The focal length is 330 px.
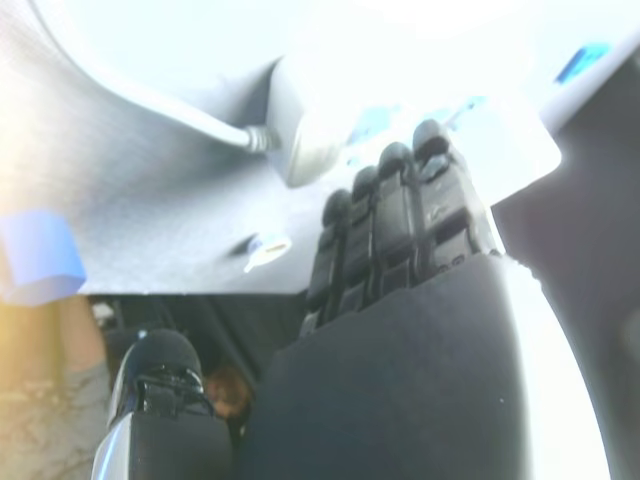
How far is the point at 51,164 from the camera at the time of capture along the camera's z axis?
13.9 centimetres

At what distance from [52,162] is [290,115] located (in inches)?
4.11

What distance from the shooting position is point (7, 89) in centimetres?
10.3

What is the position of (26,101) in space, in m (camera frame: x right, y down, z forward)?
(-0.109, -0.053, 0.110)

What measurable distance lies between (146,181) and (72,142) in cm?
5.0

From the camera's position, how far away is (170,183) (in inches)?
7.79

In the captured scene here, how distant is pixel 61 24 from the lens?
0.297 feet

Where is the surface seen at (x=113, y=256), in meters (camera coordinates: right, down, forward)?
(-0.164, 0.001, 0.235)

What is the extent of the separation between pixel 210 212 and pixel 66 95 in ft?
0.466

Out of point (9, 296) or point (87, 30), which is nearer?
point (87, 30)

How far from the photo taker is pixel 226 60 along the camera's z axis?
0.141 m

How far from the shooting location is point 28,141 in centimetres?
12.3

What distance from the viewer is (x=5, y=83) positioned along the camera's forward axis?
0.332ft

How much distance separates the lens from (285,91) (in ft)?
0.507

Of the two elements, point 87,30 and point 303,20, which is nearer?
point 87,30

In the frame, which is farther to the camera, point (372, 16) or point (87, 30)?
point (372, 16)

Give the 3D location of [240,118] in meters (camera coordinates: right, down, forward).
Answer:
(-0.055, -0.074, 0.178)

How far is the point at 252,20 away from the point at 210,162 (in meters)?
0.092

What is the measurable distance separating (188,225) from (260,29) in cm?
16.4

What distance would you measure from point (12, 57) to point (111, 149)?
2.21 inches

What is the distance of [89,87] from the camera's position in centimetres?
11.9
